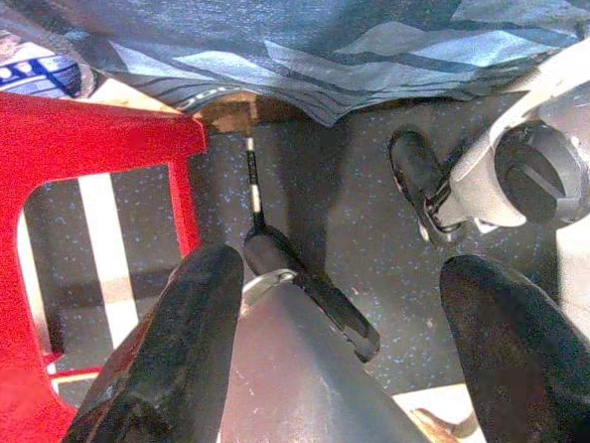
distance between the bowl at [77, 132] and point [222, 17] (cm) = no bowl in this image
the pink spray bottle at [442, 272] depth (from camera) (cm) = not in the image
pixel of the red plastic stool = [94, 147]
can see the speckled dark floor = 1
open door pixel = no open door visible
